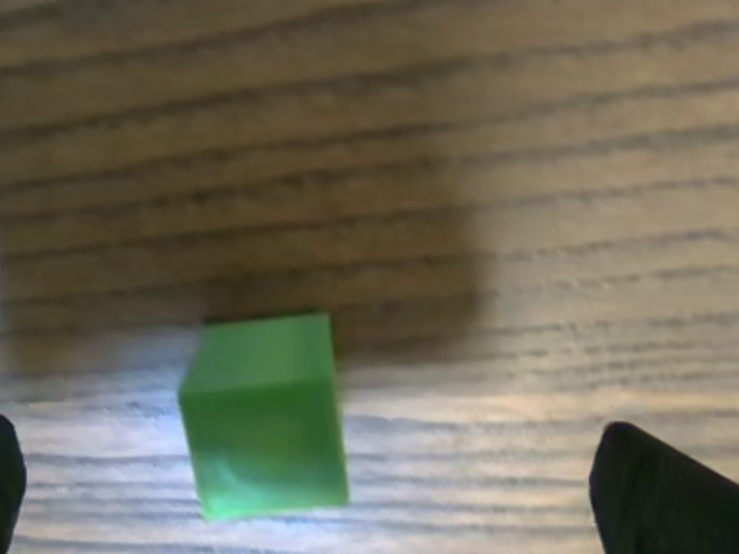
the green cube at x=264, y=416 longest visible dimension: 4 centimetres.
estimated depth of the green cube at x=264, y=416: 10 centimetres.
